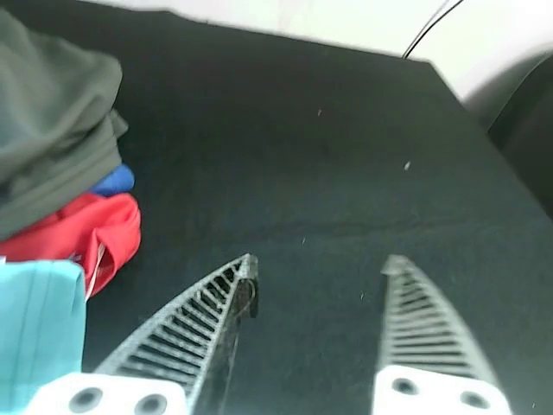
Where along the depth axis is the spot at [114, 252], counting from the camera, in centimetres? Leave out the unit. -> 22.4
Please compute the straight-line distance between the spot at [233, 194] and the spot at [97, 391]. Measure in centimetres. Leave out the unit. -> 24.6
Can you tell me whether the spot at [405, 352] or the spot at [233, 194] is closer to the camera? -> spot at [405, 352]
